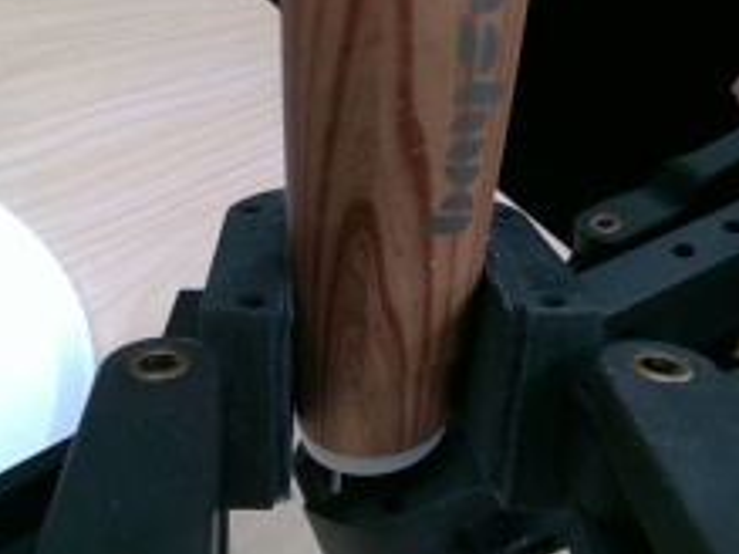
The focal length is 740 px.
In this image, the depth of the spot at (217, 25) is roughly 47.5 cm.
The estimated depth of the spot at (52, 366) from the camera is 25.3 cm.
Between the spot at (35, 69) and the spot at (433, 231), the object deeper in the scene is the spot at (35, 69).
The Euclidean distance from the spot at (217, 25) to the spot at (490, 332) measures 43.8 cm.
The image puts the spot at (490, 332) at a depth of 8.9 cm.
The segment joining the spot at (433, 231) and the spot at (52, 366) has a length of 21.1 cm.
